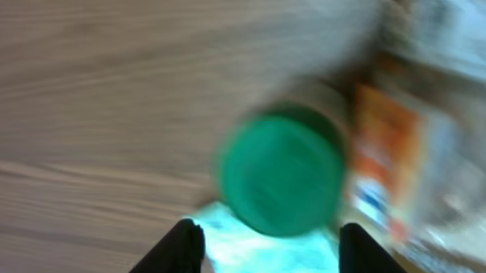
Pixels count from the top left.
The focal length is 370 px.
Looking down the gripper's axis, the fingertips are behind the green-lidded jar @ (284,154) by 79 mm.
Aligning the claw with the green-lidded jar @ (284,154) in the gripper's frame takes 2 mm to the right and 23 mm down.
